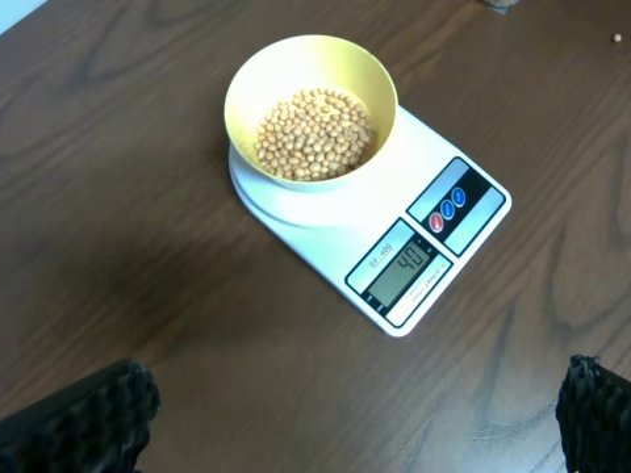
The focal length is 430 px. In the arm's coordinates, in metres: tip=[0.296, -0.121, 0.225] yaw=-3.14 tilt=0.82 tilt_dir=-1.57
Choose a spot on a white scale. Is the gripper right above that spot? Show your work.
White scale: pixel (388, 234)
Spot straight below the gripper: (358, 394)
Error right in the picture ~ 0.022 m
Error up in the picture ~ 0.116 m
Picture right, in the arm's axes = (cos(yaw), sin(yaw)) = (cos(-3.14), sin(-3.14)) = (-1.000, -0.002)
Picture up, in the arm's axes = (-sin(yaw), cos(yaw)) = (0.002, -1.000)
Move = error right * picture right + error up * picture up = 0.022 * (-1.000, -0.002) + 0.116 * (0.002, -1.000) = (-0.022, -0.116) m
Goal = tip + move = (0.296, -0.121) + (-0.022, -0.116) = (0.274, -0.237) m
Distance to move = sqrt((-0.022)**2 + (-0.116)**2) = 0.118 m
Lined up (within 0.02 m)? 0.118 >= 0.02, so no
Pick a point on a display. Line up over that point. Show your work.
Display: pixel (400, 273)
Spot straight below the gripper: (358, 394)
Error right in the picture ~ 0.030 m
Error up in the picture ~ 0.086 m
Picture right, in the arm's axes = (cos(yaw), sin(yaw)) = (cos(-3.14), sin(-3.14)) = (-1.000, -0.002)
Picture up, in the arm's axes = (-sin(yaw), cos(yaw)) = (0.002, -1.000)
Move = error right * picture right + error up * picture up = 0.030 * (-1.000, -0.002) + 0.086 * (0.002, -1.000) = (-0.030, -0.086) m
Goal = tip + move = (0.296, -0.121) + (-0.030, -0.086) = (0.266, -0.207) m
Distance to move = sqrt((-0.030)**2 + (-0.086)**2) = 0.091 m
Lined up already (within 0.02 m)? 0.091 >= 0.02, so no
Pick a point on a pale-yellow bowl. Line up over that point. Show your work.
Pale-yellow bowl: pixel (306, 61)
Spot straight below the gripper: (358, 394)
Error right in the picture ~ -0.042 m
Error up in the picture ~ 0.238 m
Picture right, in the arm's axes = (cos(yaw), sin(yaw)) = (cos(-3.14), sin(-3.14)) = (-1.000, -0.002)
Picture up, in the arm's axes = (-sin(yaw), cos(yaw)) = (0.002, -1.000)
Move = error right * picture right + error up * picture up = -0.042 * (-1.000, -0.002) + 0.238 * (0.002, -1.000) = (0.042, -0.238) m
Goal = tip + move = (0.296, -0.121) + (0.042, -0.238) = (0.338, -0.359) m
Distance to move = sqrt(0.042**2 + (-0.238)**2) = 0.242 m
Lined up already (within 0.02 m)? 0.242 >= 0.02, so no
